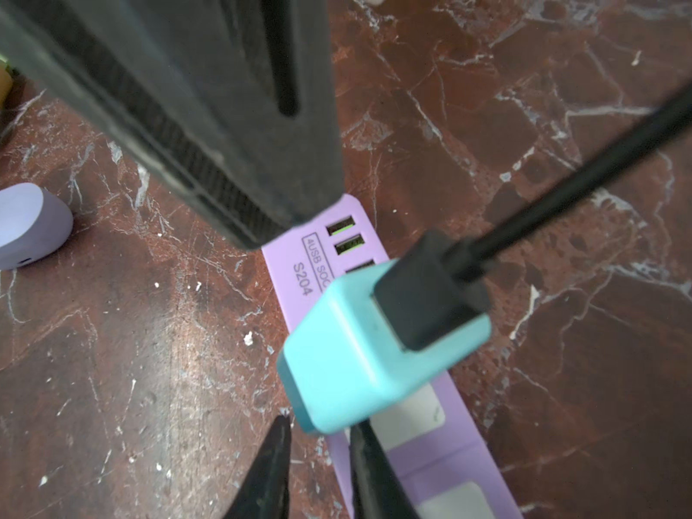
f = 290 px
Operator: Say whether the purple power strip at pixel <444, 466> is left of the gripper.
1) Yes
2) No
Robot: 2
